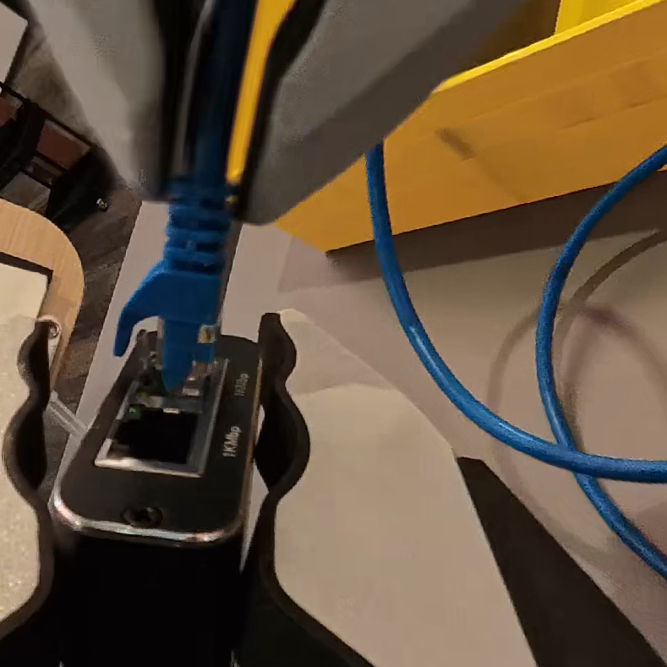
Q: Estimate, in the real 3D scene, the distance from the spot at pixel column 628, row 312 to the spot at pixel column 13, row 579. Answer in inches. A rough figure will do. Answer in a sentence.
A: A straight line from the spot at pixel column 628, row 312 to the spot at pixel column 13, row 579 would be 12 inches long.
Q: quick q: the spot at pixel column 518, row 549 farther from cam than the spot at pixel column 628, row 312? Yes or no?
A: No
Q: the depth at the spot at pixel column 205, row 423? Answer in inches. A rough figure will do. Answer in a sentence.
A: Looking through the camera, the spot at pixel column 205, row 423 is about 4 inches away.
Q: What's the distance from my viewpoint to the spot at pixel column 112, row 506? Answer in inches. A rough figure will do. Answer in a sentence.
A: The camera's distance to the spot at pixel column 112, row 506 comes out to 3 inches.
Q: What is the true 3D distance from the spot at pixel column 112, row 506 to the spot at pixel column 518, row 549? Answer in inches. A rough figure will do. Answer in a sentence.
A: The estimated distance from the spot at pixel column 518, row 549 to the spot at pixel column 112, row 506 is 2 inches.
